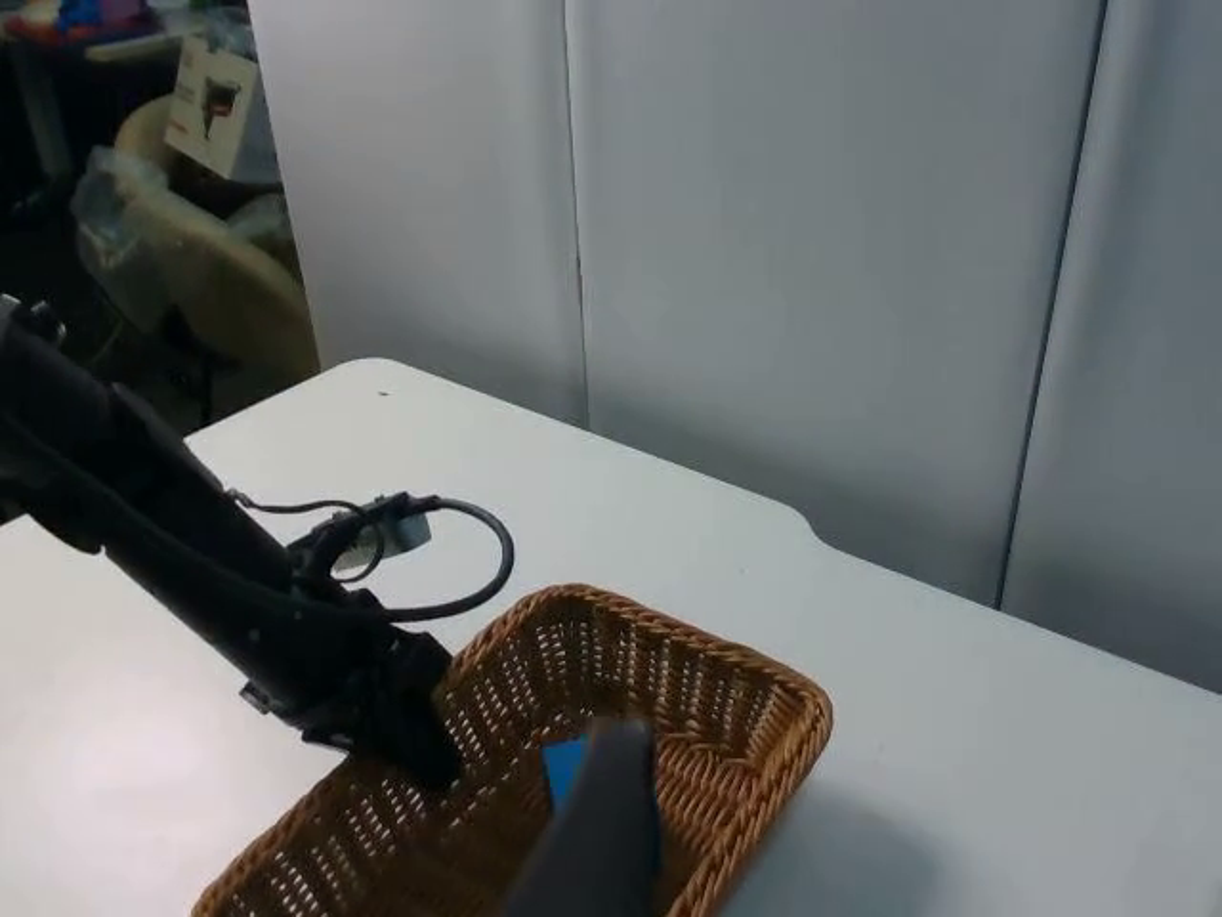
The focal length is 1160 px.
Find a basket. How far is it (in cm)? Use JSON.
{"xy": [764, 690], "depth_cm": 64.9}
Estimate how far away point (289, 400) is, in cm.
110.1
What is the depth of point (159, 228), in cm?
216.8
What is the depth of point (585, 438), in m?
1.025
